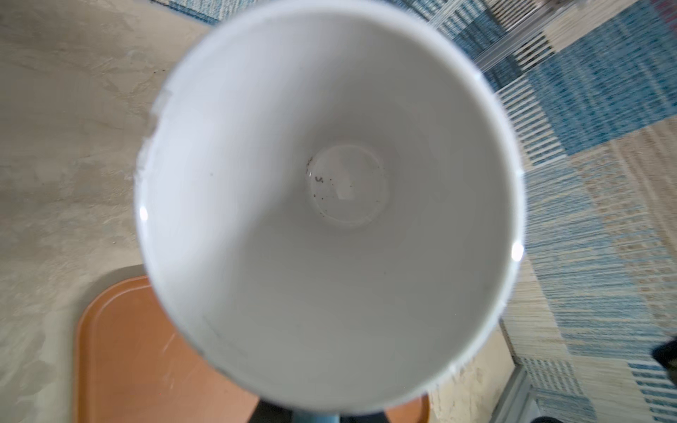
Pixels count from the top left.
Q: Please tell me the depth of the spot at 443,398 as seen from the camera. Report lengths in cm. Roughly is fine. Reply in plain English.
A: The spot at 443,398 sits 40 cm from the camera.
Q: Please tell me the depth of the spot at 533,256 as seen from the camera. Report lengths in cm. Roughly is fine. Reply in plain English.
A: The spot at 533,256 sits 58 cm from the camera.
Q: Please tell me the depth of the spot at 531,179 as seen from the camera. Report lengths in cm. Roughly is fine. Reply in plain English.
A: The spot at 531,179 sits 58 cm from the camera.
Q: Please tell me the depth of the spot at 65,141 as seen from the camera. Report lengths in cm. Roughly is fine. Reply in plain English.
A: The spot at 65,141 sits 22 cm from the camera.
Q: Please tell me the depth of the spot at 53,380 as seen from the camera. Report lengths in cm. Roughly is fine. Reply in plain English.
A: The spot at 53,380 sits 17 cm from the camera.
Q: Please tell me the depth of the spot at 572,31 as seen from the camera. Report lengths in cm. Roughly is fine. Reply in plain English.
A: The spot at 572,31 sits 52 cm from the camera.
